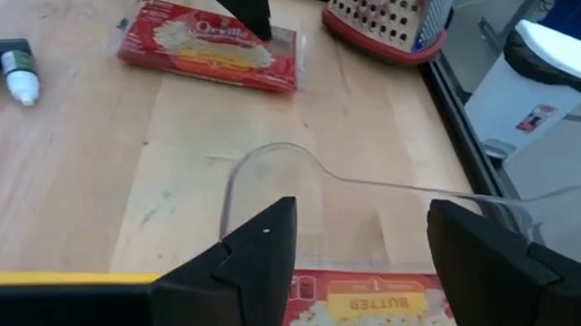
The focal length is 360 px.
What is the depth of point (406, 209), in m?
0.311
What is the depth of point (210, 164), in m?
0.277
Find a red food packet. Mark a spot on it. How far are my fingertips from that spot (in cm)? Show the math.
Where the fingertips would meet: at (361, 211), depth ≈ 10.9 cm
Red food packet: at (182, 40), depth ≈ 33.4 cm
Forward = object depth - fingertip depth = 33.4 - 10.9 = 22.5 cm
Right of the fingertips ≈ -14.5 cm
Down from the fingertips ≈ -12.2 cm
Straight-line distance = sqrt(forward^2 + right^2 + down^2) = sqrt(22.5^2 + (-14.5)^2 + (-12.2)^2) = 29.4 cm
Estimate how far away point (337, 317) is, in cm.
18.6
